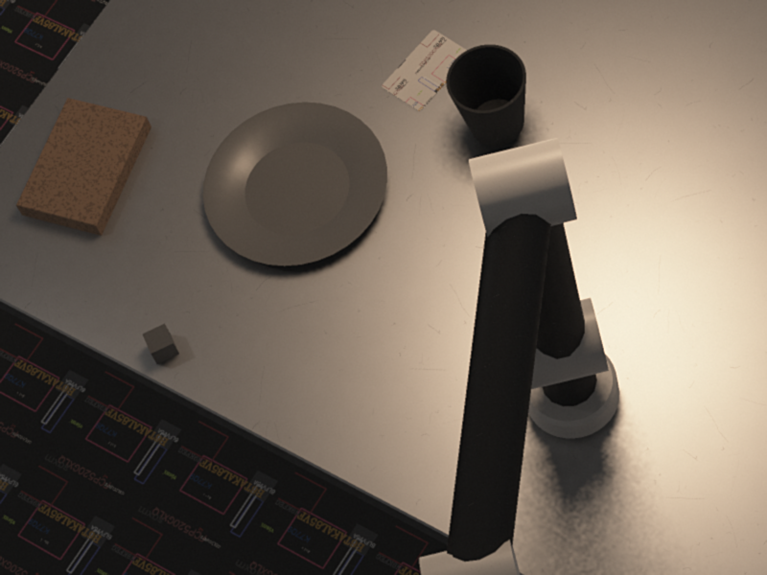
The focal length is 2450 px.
Please determine how far apart point (679, 435) and point (257, 162) are. I need it in feet. No need to be exact. Just the number.

2

Please determine how far apart the box at pixel (83, 166) and point (368, 86) are. I need it in feet. No need to be exact. Just the number.

1

Guess how far point (500, 121) is from the lens. I need it in feet. No need to be exact. Just the number.

8

